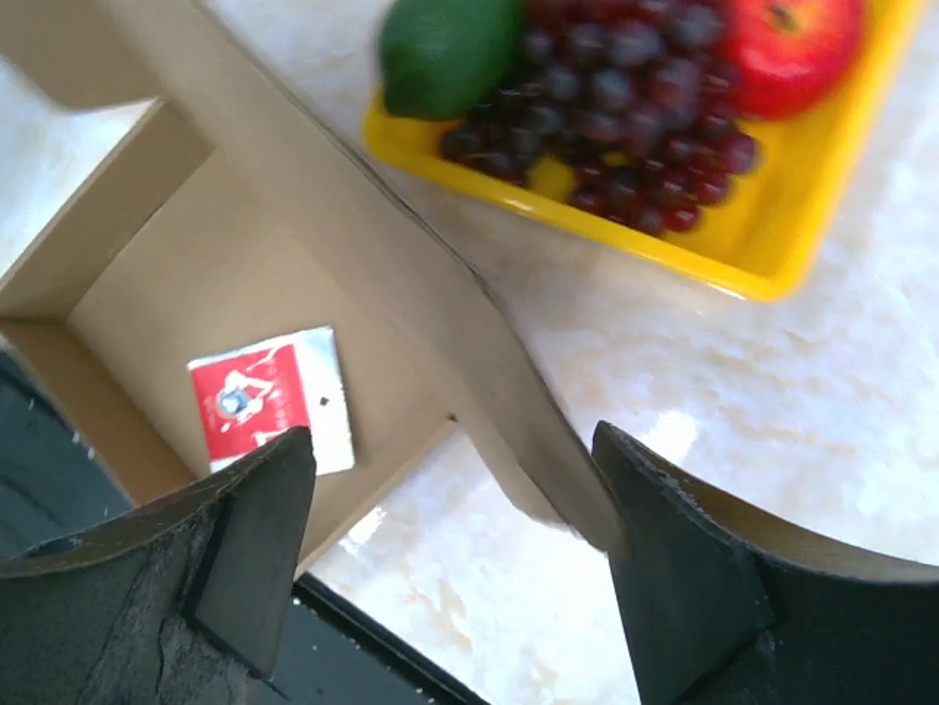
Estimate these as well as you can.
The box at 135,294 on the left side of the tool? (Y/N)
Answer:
Y
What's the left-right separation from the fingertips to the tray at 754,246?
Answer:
17.0 centimeters to the right
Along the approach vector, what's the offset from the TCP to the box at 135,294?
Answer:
21.6 centimeters
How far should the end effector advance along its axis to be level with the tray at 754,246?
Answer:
18.1 centimeters
